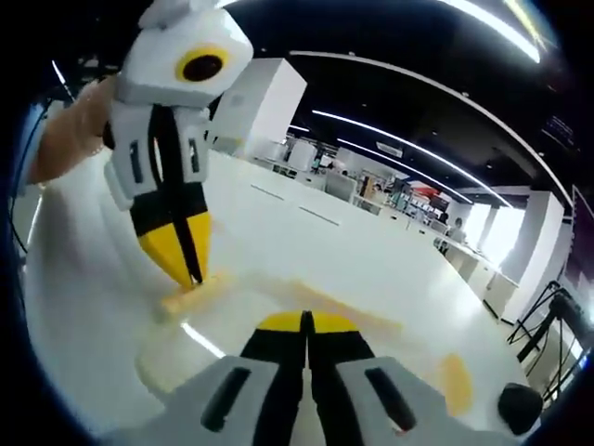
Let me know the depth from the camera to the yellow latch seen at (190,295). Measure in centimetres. Its depth is about 12.0 centimetres.
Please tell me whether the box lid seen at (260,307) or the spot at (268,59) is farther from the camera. The spot at (268,59) sits farther back.
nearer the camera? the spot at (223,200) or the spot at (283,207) the spot at (223,200)
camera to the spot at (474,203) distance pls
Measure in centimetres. Roughly 432.8 centimetres.
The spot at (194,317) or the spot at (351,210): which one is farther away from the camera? Looks like the spot at (351,210).
